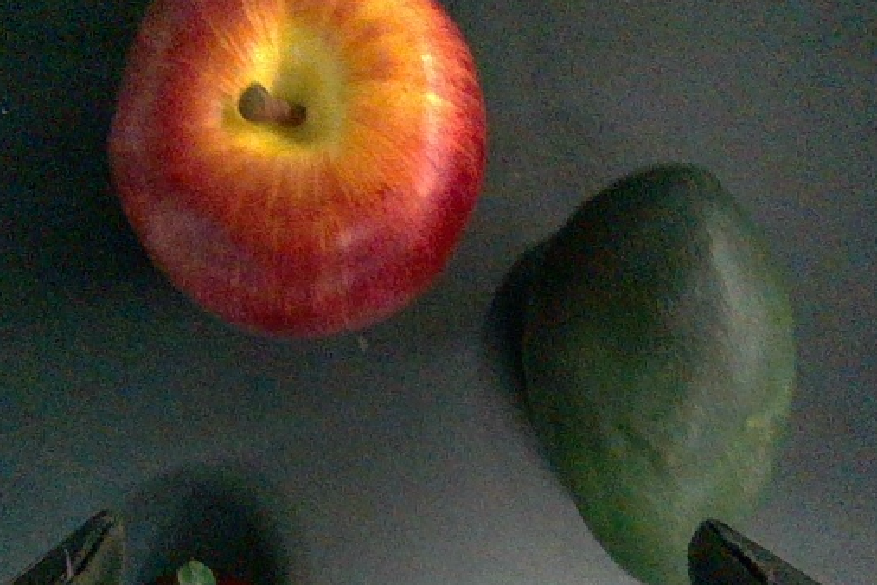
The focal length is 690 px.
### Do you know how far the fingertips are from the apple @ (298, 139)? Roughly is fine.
Around 3 inches, I'd say.

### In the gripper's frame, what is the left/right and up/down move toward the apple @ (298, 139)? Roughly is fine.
You'd move 1 inch to the left and 2 inches up.

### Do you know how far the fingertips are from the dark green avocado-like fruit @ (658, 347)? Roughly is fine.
Around 3 inches, I'd say.

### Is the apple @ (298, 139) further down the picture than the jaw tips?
No.

